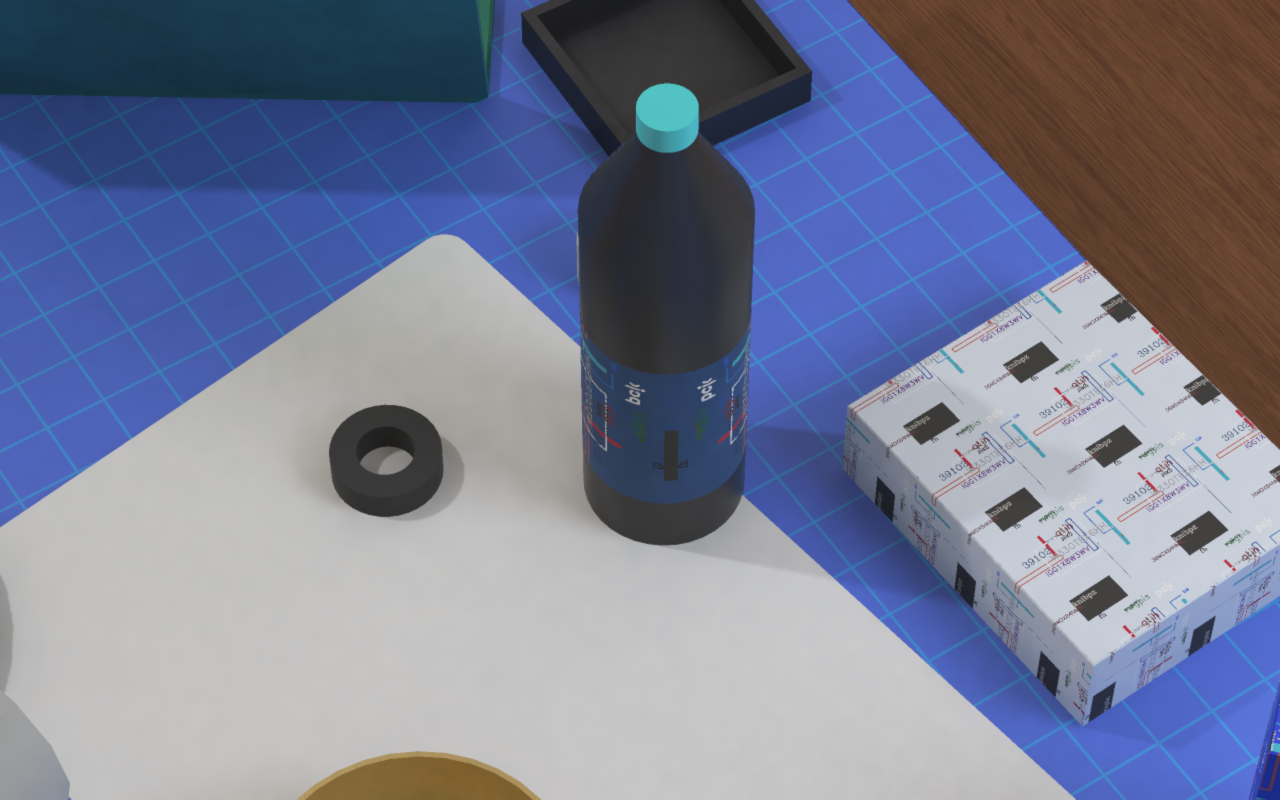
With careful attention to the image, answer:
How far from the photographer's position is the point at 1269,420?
2.91 m

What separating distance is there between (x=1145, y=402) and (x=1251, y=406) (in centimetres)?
91.8

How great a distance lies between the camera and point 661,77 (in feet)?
7.32

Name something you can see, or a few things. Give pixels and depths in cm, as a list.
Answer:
- box [1077,489]: 198.8 cm
- bottle [665,327]: 188.1 cm

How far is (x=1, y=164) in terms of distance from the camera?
7.206 ft

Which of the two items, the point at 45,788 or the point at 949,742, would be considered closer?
the point at 45,788

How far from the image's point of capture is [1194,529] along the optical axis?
1.97m

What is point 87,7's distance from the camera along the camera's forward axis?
2.10m

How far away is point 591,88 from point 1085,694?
0.49 meters

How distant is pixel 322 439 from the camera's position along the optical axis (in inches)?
81.88

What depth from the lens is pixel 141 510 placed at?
2052mm

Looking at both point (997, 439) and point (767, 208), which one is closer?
point (997, 439)

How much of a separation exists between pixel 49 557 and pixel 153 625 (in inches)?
2.88

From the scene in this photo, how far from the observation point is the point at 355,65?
2.17 meters

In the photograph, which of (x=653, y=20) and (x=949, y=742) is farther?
(x=653, y=20)

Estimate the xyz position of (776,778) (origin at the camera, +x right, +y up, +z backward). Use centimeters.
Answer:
(7.0, -19.5, -195.4)

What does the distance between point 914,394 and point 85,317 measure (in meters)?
0.47

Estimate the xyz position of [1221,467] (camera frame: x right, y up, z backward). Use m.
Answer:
(0.306, -0.036, -1.996)
